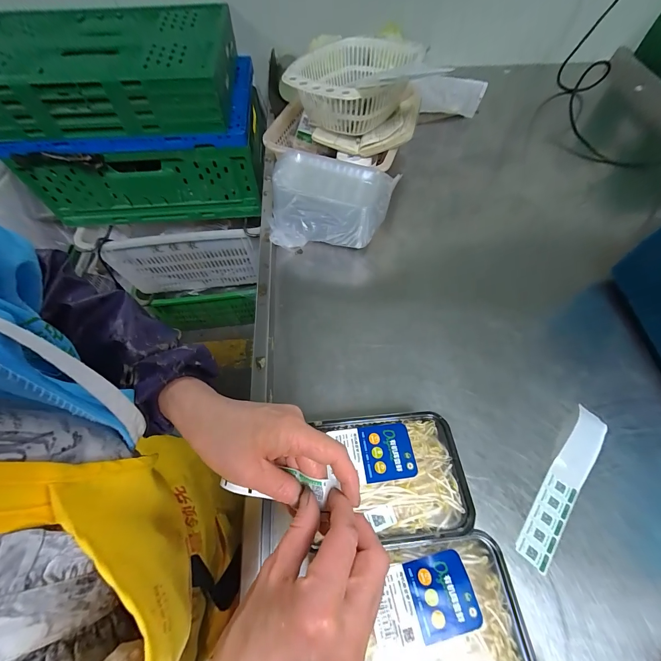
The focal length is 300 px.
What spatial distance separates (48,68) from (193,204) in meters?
0.342

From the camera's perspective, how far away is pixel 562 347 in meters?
0.470

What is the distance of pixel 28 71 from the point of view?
59.1 centimetres

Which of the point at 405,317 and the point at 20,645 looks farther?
the point at 405,317

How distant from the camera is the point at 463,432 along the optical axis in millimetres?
421

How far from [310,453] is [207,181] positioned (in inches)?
31.21

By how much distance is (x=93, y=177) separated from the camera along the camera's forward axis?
0.748 meters

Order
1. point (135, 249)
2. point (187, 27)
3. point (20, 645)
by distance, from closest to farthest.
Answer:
point (20, 645)
point (187, 27)
point (135, 249)

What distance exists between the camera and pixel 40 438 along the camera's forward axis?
0.163 m

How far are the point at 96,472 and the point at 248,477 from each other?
0.302 ft

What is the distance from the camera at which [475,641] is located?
0.271 m

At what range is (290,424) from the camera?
0.716ft

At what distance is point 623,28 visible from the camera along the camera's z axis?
895mm

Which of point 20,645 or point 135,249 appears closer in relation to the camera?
point 20,645

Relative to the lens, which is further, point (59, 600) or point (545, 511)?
point (545, 511)

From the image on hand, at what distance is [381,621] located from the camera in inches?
10.73

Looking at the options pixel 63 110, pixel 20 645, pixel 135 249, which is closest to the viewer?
pixel 20 645

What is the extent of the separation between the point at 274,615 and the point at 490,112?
43.49 inches

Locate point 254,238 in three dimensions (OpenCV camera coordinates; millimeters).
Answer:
(-224, -270, 890)

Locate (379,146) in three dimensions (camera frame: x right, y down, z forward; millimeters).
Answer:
(95, -355, 582)

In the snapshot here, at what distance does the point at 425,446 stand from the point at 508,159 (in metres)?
0.854

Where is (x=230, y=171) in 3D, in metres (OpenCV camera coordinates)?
(-0.250, -0.399, 0.758)

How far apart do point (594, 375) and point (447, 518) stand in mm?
336
